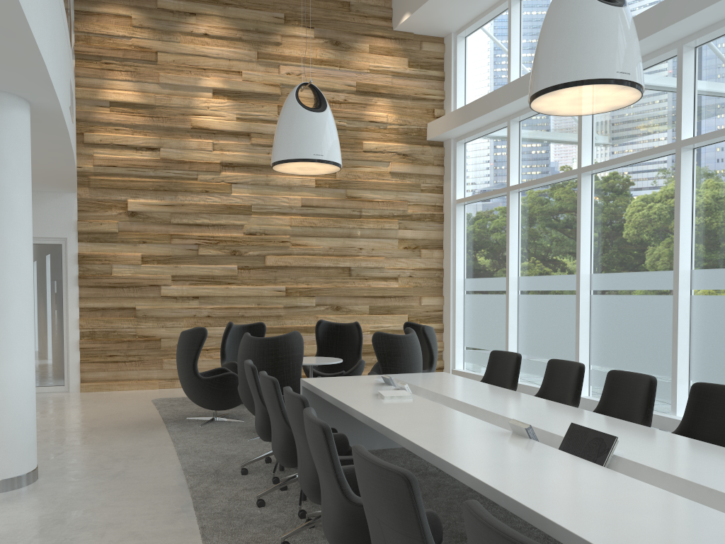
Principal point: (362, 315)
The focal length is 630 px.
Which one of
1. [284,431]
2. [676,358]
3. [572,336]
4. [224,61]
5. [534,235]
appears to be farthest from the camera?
[224,61]

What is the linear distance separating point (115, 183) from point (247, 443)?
5.47 meters

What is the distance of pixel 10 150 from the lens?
4875 millimetres

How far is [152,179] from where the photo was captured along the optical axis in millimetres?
9987

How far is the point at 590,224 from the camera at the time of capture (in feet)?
27.5

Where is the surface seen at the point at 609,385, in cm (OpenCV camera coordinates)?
(185, 53, 470)

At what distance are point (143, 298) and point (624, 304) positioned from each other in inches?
280

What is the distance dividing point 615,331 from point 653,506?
6010 millimetres

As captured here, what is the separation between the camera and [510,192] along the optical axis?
9.76m

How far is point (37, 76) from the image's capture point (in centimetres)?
450

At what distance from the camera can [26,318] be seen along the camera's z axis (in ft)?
16.5

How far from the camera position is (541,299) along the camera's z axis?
934cm

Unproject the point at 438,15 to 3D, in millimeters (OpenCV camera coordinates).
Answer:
(1264, -4984, 10426)

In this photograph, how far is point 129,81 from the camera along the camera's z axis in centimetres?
984

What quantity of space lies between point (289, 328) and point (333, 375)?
229 cm

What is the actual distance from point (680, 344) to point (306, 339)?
5.90 m

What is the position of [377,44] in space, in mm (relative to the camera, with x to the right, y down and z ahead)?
(254, -4744, 10986)

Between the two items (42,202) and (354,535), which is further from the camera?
(42,202)

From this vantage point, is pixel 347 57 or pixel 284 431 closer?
pixel 284 431

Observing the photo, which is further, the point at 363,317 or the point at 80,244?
the point at 363,317

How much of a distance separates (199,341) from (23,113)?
118 inches

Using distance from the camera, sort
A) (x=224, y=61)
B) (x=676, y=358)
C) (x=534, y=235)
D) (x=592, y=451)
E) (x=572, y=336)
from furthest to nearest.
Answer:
1. (x=224, y=61)
2. (x=534, y=235)
3. (x=572, y=336)
4. (x=676, y=358)
5. (x=592, y=451)

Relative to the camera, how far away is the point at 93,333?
984 centimetres
